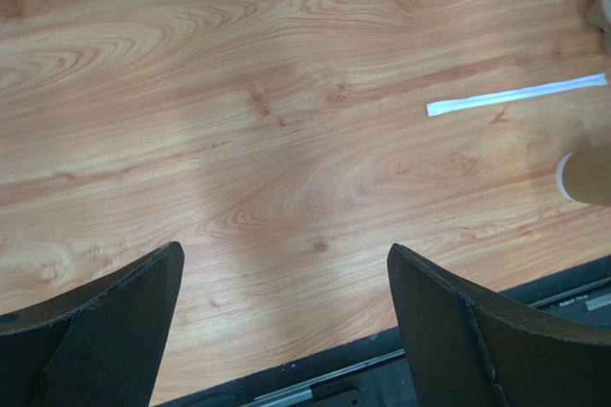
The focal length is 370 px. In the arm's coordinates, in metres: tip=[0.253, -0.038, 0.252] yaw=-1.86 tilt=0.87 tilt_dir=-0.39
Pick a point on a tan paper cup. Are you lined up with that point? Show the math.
Tan paper cup: pixel (599, 174)
Where the gripper would land if lowered straight down: (257, 220)
Offset right in the picture ≈ 0.357 m
Offset up in the picture ≈ 0.055 m
Picture right, in the arm's axes = (cos(yaw), sin(yaw)) = (cos(-1.86), sin(-1.86)) = (-0.285, -0.958)
Picture up, in the arm's axes = (-sin(yaw), cos(yaw)) = (0.958, -0.285)
Move = offset right × picture right + offset up × picture up = 0.357 × (-0.285, -0.958) + 0.055 × (0.958, -0.285) = (-0.049, -0.358) m
Target = tip + move = (0.253, -0.038) + (-0.049, -0.358) = (0.204, -0.396) m
Distance to move = √((-0.049)² + (-0.358)²) = 0.361 m
Lined up (within 0.02 m)? 0.361 ≥ 0.02, so no
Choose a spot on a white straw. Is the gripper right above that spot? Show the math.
White straw: pixel (438, 108)
Where the gripper would land if lowered straight down: (257, 220)
Offset right in the picture ≈ 0.205 m
Offset up in the picture ≈ 0.131 m
Picture right, in the arm's axes = (cos(yaw), sin(yaw)) = (cos(-1.86), sin(-1.86)) = (-0.285, -0.958)
Picture up, in the arm's axes = (-sin(yaw), cos(yaw)) = (0.958, -0.285)
Move = offset right × picture right + offset up × picture up = 0.205 × (-0.285, -0.958) + 0.131 × (0.958, -0.285) = (0.067, -0.234) m
Target = tip + move = (0.253, -0.038) + (0.067, -0.234) = (0.320, -0.272) m
Distance to move = √(0.067² + (-0.234)²) = 0.243 m
Lined up (within 0.02 m)? 0.243 ≥ 0.02, so no
